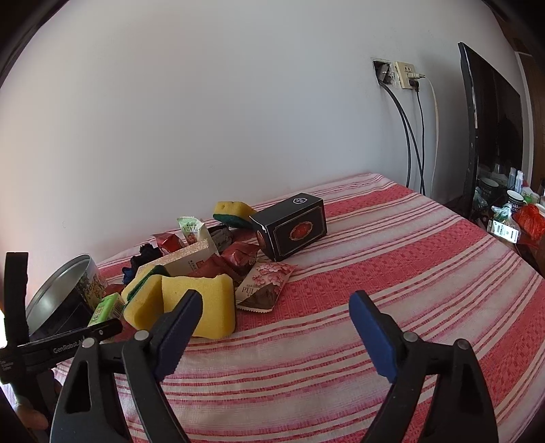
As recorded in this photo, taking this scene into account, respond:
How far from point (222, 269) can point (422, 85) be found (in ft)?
2.41

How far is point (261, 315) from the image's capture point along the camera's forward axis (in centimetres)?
20.1

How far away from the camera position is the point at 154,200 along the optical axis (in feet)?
1.33

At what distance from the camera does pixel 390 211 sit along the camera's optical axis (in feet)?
1.00

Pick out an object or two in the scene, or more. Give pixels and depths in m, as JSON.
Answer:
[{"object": "pink floral packet", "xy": [266, 286], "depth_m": 0.212}]

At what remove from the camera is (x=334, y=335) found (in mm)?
160

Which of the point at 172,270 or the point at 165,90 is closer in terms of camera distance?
the point at 172,270

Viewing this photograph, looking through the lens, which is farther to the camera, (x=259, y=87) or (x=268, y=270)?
(x=259, y=87)

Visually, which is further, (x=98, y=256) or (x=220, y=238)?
(x=98, y=256)

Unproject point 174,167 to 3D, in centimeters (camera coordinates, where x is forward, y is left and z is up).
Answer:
(38.6, 21.0, 14.0)

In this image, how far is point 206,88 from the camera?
1.074ft

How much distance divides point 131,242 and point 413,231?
575 mm

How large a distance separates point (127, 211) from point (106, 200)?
65 millimetres

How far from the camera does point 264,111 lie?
14.96 inches

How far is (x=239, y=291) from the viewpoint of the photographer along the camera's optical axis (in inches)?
8.61

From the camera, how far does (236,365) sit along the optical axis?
154 millimetres

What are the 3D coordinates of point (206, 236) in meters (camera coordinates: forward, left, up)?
(0.284, 0.096, -0.003)

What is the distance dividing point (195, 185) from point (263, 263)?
0.27m
